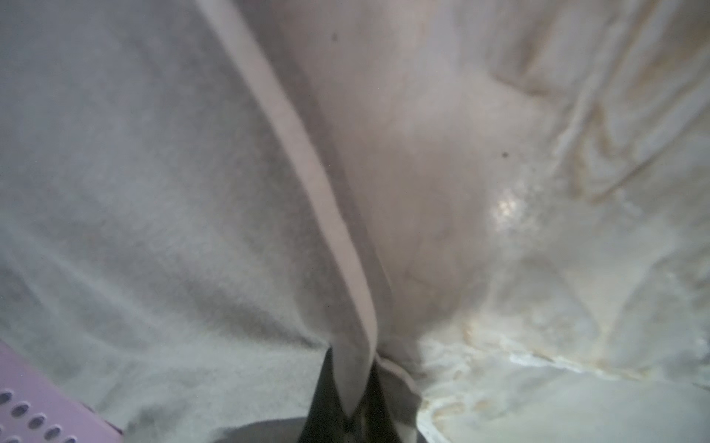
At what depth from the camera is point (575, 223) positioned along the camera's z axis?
0.067m

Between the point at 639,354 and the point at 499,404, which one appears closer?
the point at 639,354

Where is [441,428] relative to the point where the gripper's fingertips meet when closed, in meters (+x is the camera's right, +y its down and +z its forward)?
(0.042, 0.041, 0.022)

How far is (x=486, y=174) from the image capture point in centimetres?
6.7

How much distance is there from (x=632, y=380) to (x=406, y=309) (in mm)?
77

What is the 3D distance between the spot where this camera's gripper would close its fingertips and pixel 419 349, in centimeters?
2.8

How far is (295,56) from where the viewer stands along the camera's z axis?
0.065 meters

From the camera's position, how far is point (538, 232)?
0.230ft

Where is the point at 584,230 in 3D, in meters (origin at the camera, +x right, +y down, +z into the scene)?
(0.063, 0.002, 0.067)

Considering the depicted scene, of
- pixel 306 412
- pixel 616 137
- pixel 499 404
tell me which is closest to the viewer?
pixel 616 137

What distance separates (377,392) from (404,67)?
0.266ft

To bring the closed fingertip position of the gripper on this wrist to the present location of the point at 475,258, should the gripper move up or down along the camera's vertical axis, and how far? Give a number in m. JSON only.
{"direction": "up", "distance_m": 0.039}

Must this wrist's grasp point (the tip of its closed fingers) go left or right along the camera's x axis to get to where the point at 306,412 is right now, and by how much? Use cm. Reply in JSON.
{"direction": "left", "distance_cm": 2.2}

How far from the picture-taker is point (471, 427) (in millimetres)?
112

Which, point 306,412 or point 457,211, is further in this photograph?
point 306,412

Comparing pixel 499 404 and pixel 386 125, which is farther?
pixel 499 404

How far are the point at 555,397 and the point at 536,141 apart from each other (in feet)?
0.305

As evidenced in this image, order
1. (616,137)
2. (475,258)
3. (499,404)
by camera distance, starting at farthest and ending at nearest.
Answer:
1. (499,404)
2. (475,258)
3. (616,137)

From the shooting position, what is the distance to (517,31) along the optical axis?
5.3cm

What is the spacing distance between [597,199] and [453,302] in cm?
4.8

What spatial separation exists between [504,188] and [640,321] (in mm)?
58

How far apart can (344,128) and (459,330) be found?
0.254 feet

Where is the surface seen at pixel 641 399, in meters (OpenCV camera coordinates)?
(0.100, 0.058, 0.085)

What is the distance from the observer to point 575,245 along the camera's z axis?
2.73 inches

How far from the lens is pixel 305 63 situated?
0.213 ft

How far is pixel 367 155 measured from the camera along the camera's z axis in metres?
0.072

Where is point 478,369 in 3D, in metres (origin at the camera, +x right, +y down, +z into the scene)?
(0.050, 0.054, 0.097)
